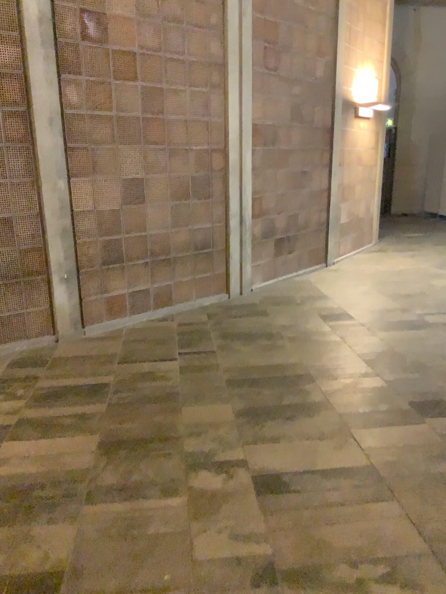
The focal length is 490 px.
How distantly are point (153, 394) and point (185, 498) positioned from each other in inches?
40.8

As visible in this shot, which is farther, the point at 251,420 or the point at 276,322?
the point at 276,322

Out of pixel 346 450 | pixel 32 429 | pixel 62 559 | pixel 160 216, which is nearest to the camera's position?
pixel 62 559

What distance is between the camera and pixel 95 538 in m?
1.94

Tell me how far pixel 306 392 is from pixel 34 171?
2573 millimetres

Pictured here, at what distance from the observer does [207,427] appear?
8.99 ft

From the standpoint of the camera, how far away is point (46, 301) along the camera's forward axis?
4.01 metres

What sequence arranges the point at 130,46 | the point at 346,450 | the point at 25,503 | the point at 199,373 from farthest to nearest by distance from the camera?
the point at 130,46 > the point at 199,373 > the point at 346,450 > the point at 25,503

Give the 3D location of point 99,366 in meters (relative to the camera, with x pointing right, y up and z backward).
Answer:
(-0.89, -0.55, -3.57)

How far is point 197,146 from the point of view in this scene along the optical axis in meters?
4.72

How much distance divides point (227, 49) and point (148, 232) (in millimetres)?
1945

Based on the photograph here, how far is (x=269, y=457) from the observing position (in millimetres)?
2457

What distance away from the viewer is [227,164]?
4.98 meters

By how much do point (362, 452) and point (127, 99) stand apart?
10.8 ft

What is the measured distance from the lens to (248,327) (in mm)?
4336

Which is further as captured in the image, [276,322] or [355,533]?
[276,322]

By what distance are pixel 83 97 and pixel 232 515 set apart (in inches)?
129

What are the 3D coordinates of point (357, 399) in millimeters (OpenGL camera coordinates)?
(836, -670, -3027)

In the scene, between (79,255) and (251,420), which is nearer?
(251,420)

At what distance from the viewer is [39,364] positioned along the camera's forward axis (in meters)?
3.66

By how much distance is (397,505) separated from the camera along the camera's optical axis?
209 cm

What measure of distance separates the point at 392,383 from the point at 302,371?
0.60m

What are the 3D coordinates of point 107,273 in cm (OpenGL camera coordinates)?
(-101, 15, -431)
